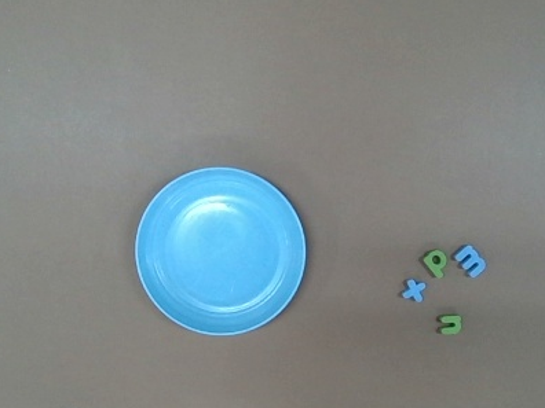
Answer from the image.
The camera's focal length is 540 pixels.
the point at [476, 212] depth (from camera) ... 64.7 cm
the point at [146, 70] depth (from camera) ... 63.9 cm
the point at [51, 403] depth (from camera) ... 65.4 cm
the point at [169, 333] depth (from camera) ... 65.1 cm
the point at [62, 334] depth (from camera) ... 65.1 cm
the point at [299, 312] depth (from camera) ... 65.1 cm
depth to the point at [423, 118] ... 64.2 cm
